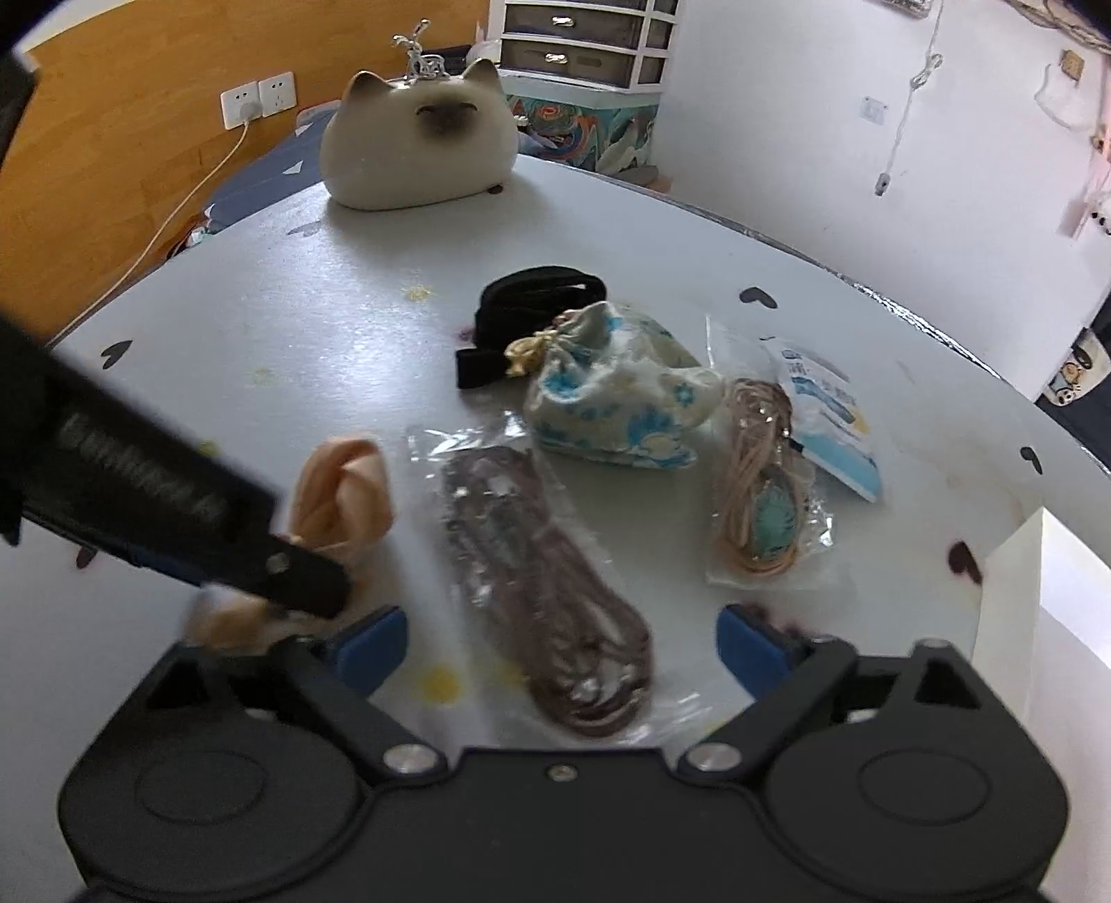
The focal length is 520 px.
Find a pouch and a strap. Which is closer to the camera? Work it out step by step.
Pouch: at (619, 403), depth ≈ 18.9 cm
Strap: at (535, 292), depth ≈ 23.1 cm
Comparison: 18.9 < 23.1
Closer to the camera: pouch
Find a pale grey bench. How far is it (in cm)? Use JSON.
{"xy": [334, 334], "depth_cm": 26.2}
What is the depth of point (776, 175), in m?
0.956
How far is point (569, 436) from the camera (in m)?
0.205
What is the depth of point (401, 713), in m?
0.152
